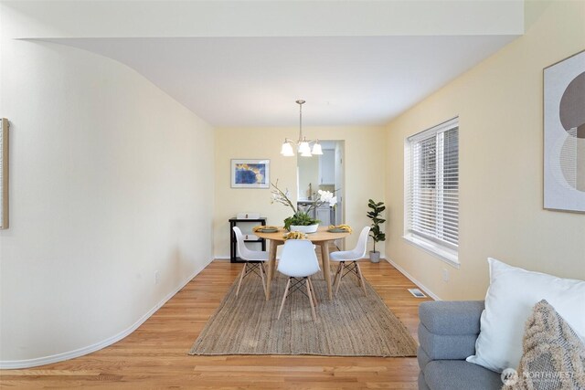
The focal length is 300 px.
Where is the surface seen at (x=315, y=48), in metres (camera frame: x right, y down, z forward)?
(0.17, -1.10, 2.21)

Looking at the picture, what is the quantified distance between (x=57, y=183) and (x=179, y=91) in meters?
1.57

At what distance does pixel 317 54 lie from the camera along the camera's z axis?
230cm

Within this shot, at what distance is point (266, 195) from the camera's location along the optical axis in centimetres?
521

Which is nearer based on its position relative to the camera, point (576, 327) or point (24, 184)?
point (576, 327)

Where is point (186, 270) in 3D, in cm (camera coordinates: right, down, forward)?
(-140, 101, 393)

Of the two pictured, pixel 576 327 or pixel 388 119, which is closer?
pixel 576 327

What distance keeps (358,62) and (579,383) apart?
2.31 m

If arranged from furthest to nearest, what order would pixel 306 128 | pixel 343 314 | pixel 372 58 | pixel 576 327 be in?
pixel 306 128
pixel 343 314
pixel 372 58
pixel 576 327

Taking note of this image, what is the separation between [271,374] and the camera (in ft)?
6.64

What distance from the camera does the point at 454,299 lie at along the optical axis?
2.88 m

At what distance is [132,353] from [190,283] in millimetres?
1655

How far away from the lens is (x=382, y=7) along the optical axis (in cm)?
204

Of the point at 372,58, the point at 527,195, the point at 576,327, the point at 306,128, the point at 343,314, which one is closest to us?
the point at 576,327

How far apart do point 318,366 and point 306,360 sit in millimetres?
111

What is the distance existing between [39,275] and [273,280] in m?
2.52

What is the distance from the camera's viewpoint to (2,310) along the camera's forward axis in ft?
6.78

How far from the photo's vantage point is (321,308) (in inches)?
122

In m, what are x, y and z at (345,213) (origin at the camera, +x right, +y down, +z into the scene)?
(0.94, 0.32, 5.21)

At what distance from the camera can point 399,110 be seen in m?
4.10

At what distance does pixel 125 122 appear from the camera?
102 inches

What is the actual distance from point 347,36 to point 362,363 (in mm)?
2332

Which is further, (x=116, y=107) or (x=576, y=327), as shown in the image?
(x=116, y=107)
